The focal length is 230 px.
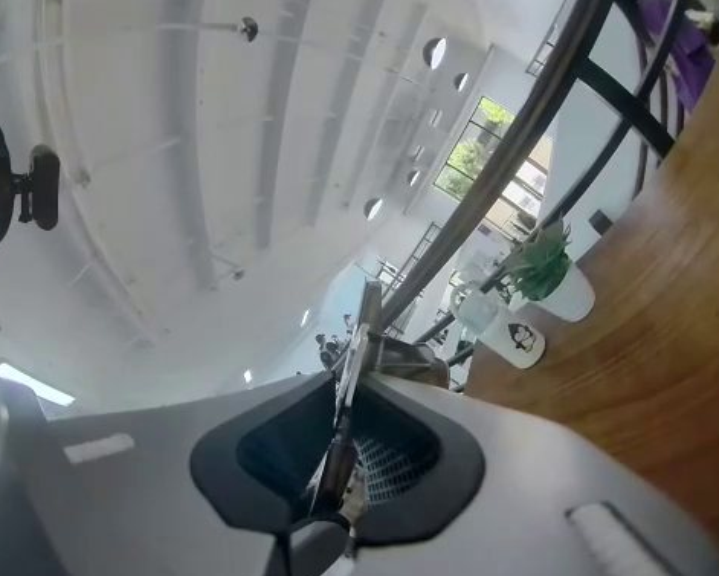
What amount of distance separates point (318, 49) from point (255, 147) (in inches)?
67.93

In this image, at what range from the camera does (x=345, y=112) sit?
3495 millimetres

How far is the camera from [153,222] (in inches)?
83.30

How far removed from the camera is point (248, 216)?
3.585m

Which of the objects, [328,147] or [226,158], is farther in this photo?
[328,147]

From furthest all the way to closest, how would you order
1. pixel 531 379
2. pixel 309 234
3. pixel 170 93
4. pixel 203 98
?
pixel 309 234 → pixel 203 98 → pixel 170 93 → pixel 531 379

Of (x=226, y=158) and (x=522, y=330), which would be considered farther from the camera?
(x=226, y=158)

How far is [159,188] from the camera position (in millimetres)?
1963

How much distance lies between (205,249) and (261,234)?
117.8 centimetres

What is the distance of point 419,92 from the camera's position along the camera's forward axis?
13.419ft

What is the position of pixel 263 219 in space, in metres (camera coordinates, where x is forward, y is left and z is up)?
(3.920, 1.781, 1.250)

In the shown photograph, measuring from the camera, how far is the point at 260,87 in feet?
7.091

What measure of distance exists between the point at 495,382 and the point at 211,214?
11.875 ft

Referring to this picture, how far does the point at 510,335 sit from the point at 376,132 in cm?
528.6

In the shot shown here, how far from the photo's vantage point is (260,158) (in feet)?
9.924

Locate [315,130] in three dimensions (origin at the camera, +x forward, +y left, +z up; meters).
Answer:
(3.446, 0.764, 2.753)

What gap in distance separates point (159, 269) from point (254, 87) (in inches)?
108.30

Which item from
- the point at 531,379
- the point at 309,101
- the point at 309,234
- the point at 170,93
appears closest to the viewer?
the point at 531,379

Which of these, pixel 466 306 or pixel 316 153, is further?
pixel 316 153

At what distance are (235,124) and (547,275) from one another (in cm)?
338.4

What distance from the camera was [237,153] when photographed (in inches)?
102.18

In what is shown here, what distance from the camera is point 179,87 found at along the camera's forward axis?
140.8 cm

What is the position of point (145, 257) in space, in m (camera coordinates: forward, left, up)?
(2.235, 2.694, 0.311)
